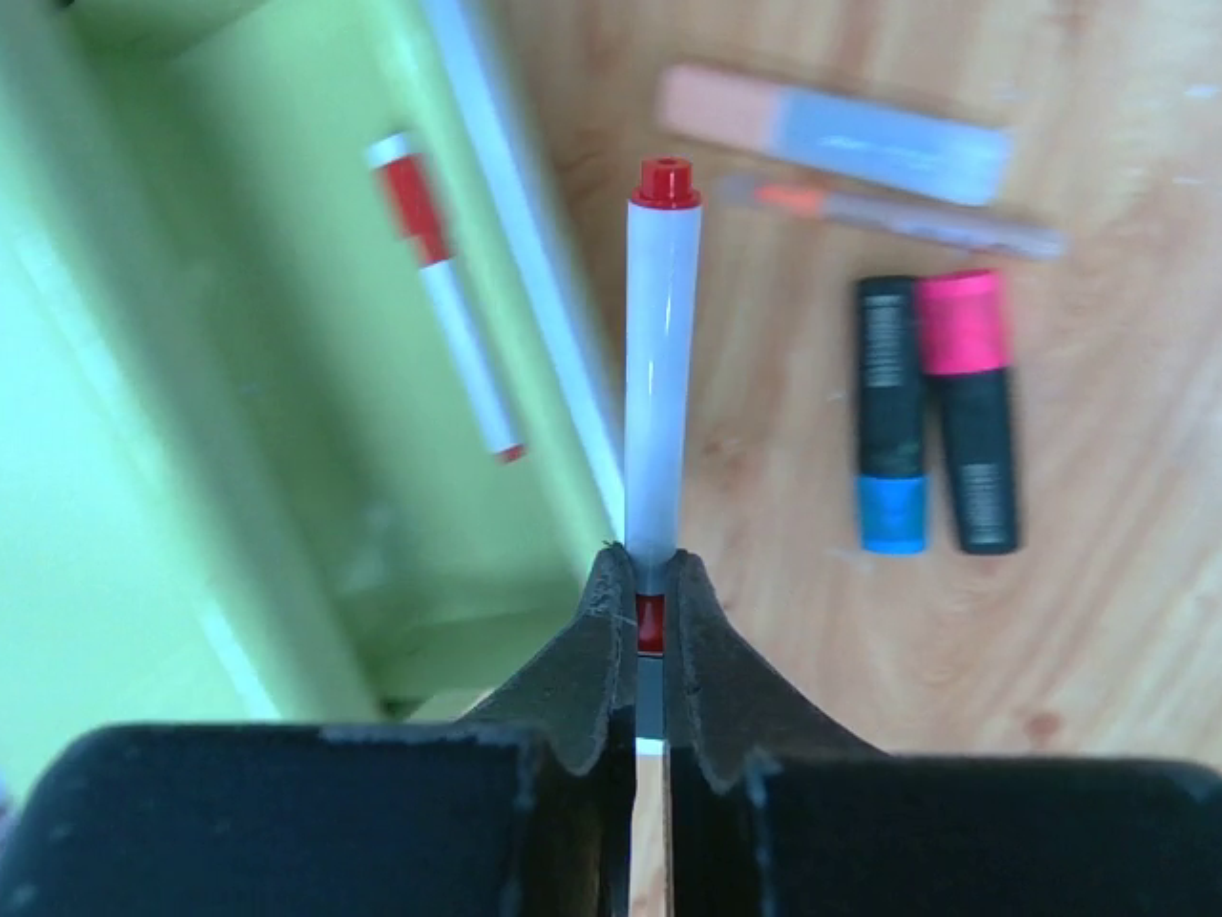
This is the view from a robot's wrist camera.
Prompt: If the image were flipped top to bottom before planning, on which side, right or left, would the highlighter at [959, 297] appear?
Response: right

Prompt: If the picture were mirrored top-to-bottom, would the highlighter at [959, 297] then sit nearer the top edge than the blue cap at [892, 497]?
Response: no

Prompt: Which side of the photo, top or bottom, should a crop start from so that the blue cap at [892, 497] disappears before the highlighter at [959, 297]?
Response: bottom

